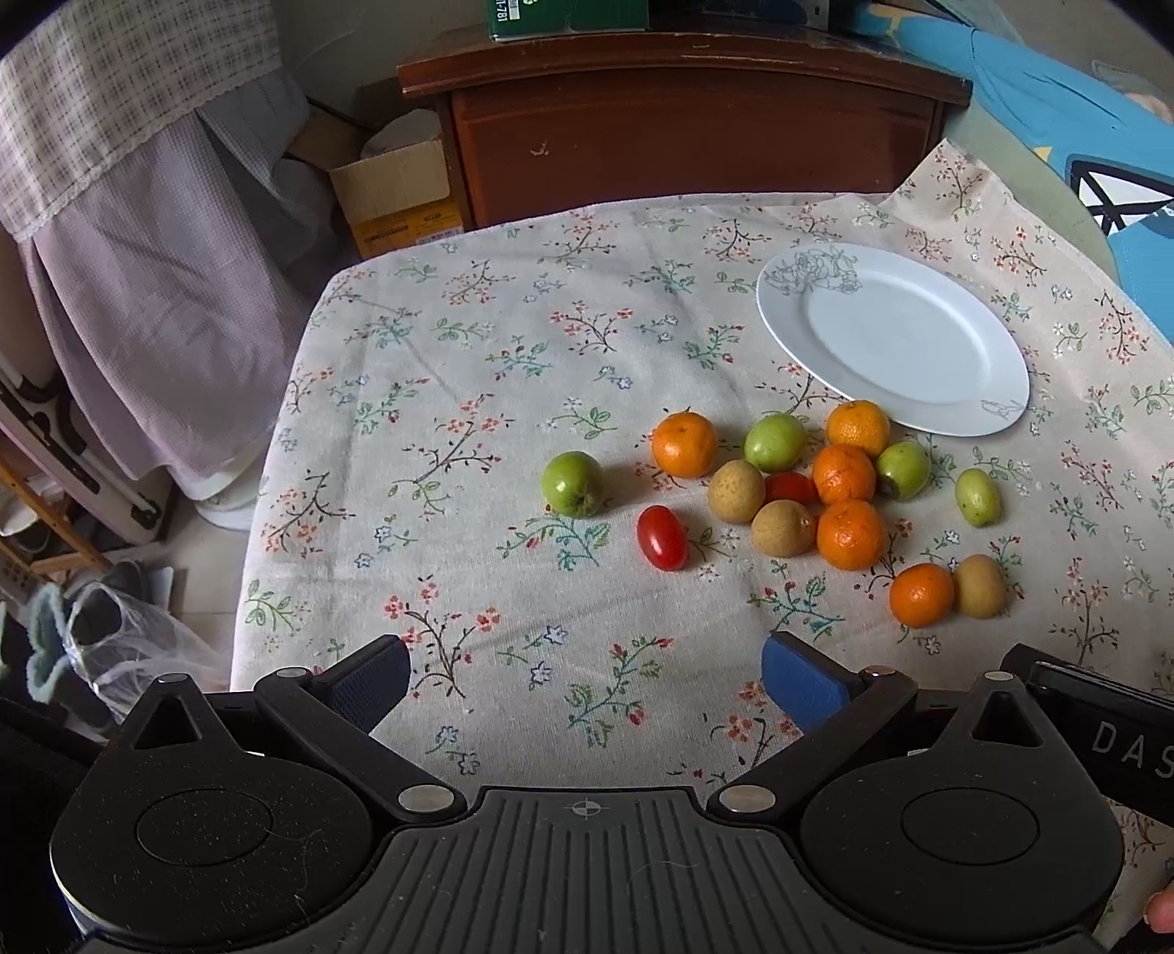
[INFO] the green apple-like fruit - width: 0.03 meters.
[INFO] nearer the camera, the brown wooden cabinet or the cardboard box: The brown wooden cabinet.
[INFO] sensor-to-green apple-like fruit distance: 0.24 meters.
